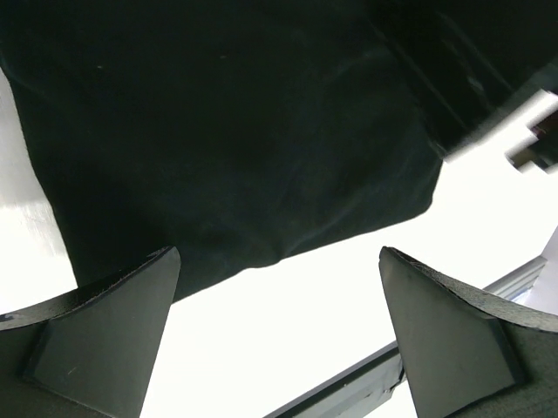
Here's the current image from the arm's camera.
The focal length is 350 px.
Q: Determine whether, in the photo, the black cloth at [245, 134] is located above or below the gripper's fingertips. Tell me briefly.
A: In the photo, the black cloth at [245, 134] is above the gripper's fingertips.
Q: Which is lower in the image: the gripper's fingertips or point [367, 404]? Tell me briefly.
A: Point [367, 404] is lower in the image.
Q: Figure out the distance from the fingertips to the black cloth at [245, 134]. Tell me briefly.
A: My estimate: 2.3 inches.
